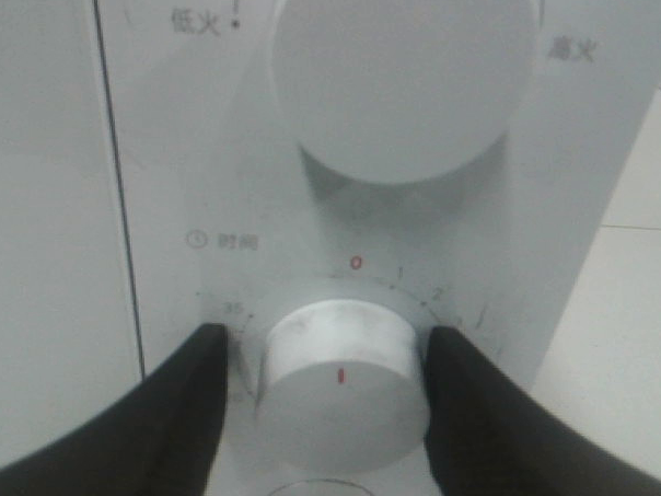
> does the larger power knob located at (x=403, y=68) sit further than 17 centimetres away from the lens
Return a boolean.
false
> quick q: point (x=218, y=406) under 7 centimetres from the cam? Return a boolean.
false
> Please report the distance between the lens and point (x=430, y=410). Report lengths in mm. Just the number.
113
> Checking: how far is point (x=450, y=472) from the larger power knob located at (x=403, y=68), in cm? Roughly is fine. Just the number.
7
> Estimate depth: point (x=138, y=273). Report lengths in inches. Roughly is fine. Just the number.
4
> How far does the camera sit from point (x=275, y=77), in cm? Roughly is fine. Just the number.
7
